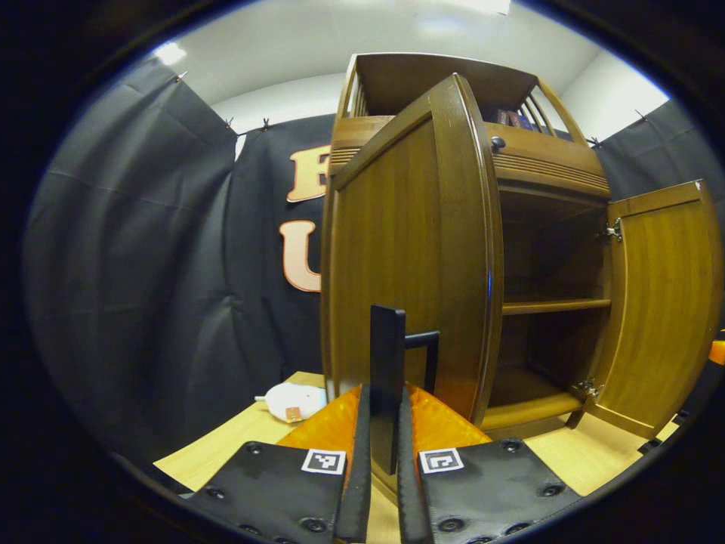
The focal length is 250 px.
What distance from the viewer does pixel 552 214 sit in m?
0.459

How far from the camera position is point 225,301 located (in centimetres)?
97.4

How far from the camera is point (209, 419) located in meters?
0.698

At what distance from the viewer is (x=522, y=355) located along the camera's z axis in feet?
2.250

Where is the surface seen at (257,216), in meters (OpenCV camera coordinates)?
(-0.525, -0.313, 1.100)

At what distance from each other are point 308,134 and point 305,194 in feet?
1.422

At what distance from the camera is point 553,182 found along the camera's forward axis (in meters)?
0.317

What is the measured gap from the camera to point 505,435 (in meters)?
0.347

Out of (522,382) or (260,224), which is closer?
(522,382)

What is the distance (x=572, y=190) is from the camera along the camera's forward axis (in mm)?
310

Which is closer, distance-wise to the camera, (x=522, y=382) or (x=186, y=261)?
(x=522, y=382)

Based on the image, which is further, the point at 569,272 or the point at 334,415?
the point at 569,272

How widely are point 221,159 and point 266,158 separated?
25.4 centimetres

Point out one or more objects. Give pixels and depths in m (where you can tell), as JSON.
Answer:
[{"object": "little knob", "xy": [498, 141], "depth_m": 0.321}, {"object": "light wood floor", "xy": [231, 446]}, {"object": "shelf", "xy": [556, 306], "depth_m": 0.325}]

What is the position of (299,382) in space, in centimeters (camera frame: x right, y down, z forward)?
(-25.5, 48.9, 83.5)

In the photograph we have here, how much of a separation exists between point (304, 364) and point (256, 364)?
9.78 inches

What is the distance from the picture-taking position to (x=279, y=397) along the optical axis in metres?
0.526
